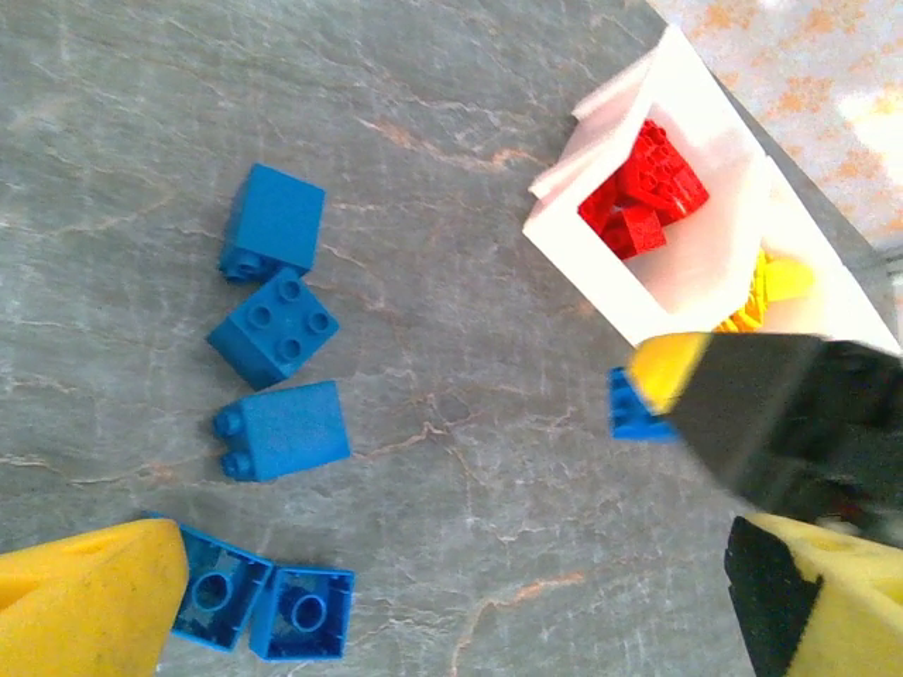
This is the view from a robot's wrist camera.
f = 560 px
The blue brick @ (271,334) is located 0.14 meters from the end effector's fingertips.
